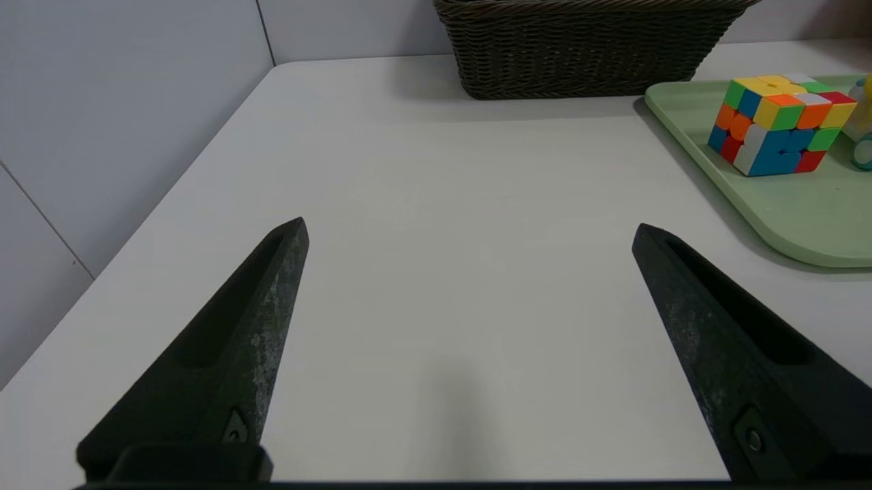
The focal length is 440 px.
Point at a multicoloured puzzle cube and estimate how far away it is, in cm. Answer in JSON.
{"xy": [782, 116], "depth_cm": 29.6}
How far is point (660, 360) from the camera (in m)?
0.213
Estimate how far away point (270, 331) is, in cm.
9.5
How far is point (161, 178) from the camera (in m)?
0.372
